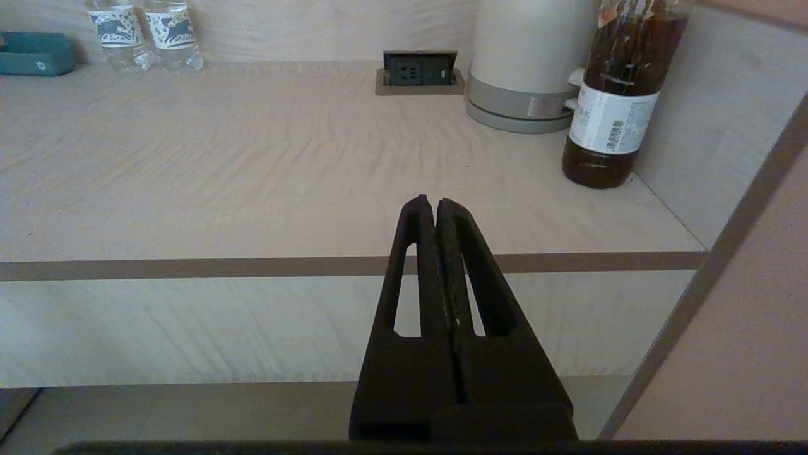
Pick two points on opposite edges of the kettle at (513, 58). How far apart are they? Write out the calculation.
Actual size ≈ 11.9 cm
Edges: (472, 52), (576, 69)
Size in pixels = sqrt((576 - 472)^2 + (69 - 52)^2) = 105 px
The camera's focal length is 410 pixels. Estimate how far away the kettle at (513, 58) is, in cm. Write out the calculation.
Distance from the camera = focal length * actual size / size in pixels = 410 * 11.9 / 105 = 46.5 cm
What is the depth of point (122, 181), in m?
0.40
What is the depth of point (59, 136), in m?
0.48
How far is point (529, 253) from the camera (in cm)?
30.9
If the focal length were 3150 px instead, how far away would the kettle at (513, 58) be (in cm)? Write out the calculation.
Distance from the camera = focal length * actual size / size in pixels = 3150 * 11.9 / 105 = 357.0 cm
